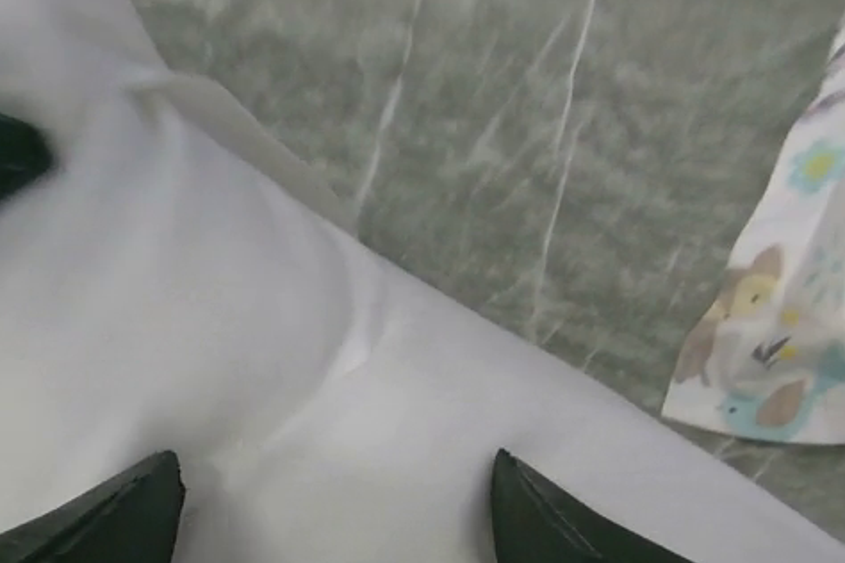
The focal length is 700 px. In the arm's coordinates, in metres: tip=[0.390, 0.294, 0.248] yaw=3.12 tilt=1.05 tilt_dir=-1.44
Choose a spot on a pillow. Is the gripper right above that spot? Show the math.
Pillow: pixel (170, 294)
Going straight down, the gripper lands at: (337, 471)
Gap right in the image ≈ -0.041 m
Gap up in the image ≈ 0.042 m
Image right, in the arm's axes = (cos(yaw), sin(yaw)) = (cos(3.12), sin(3.12)) = (-1.000, 0.022)
Image up, in the arm's axes = (-sin(yaw), cos(yaw)) = (-0.022, -1.000)
Move = gap right * image right + gap up * image up = -0.041 * (-1.000, 0.022) + 0.042 * (-0.022, -1.000) = (0.040, -0.043) m
Goal = tip + move = (0.390, 0.294) + (0.040, -0.043) = (0.430, 0.251) m
Distance to move = sqrt(0.040^2 + (-0.043)^2) = 0.059 m
Lined up (within 0.02 m)? 0.059 >= 0.02, so no
